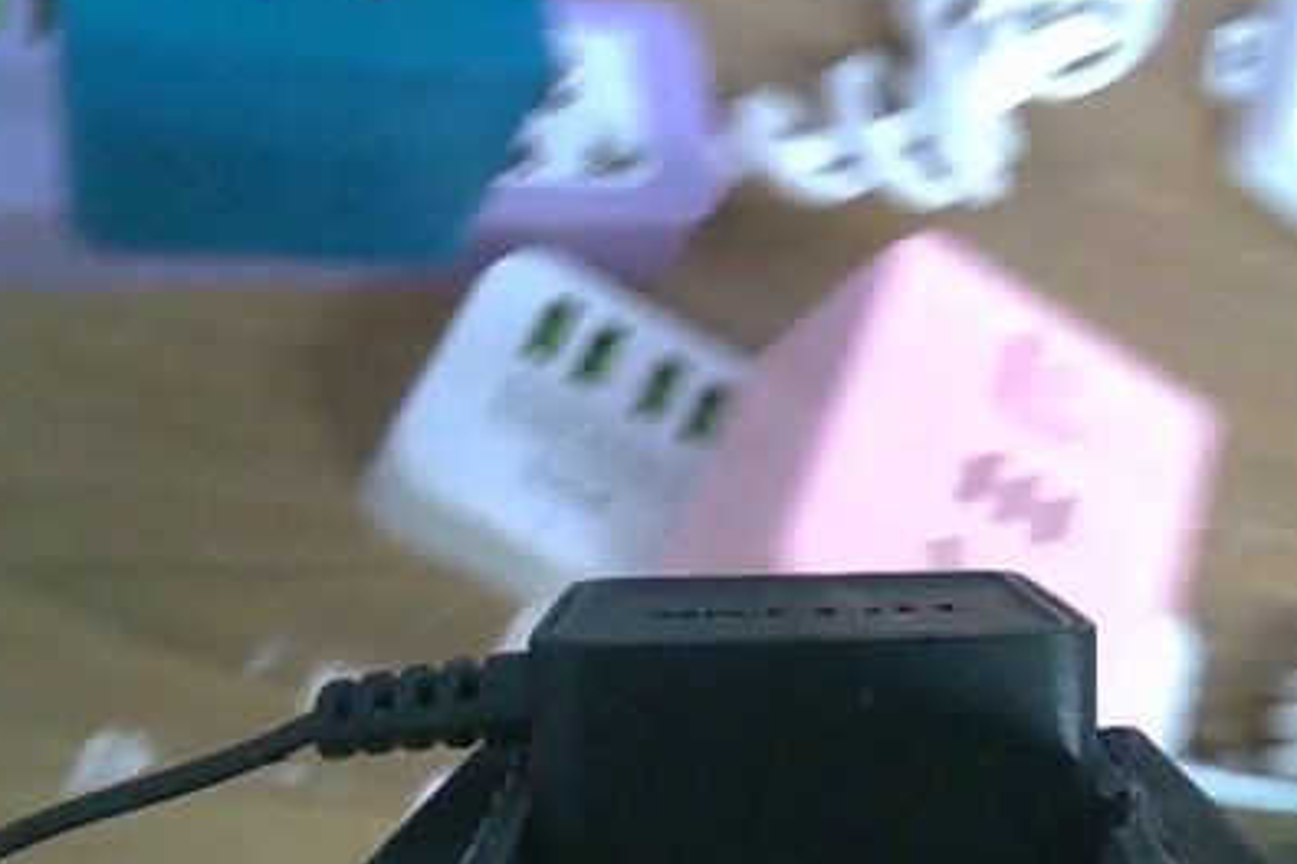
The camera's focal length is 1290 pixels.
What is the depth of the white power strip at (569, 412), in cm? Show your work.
Physical size ≈ 5.8 cm
Endpoints: (474, 577), (637, 296)
Size in pixels = sqrt((637 - 474)^2 + (577 - 296)^2) = 325 px
Depth = focal length * physical size / size in pixels = 1290 * 5.8 / 325 = 23.0 cm
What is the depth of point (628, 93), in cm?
24.6
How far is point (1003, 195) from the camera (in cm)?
32.0
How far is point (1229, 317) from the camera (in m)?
0.341
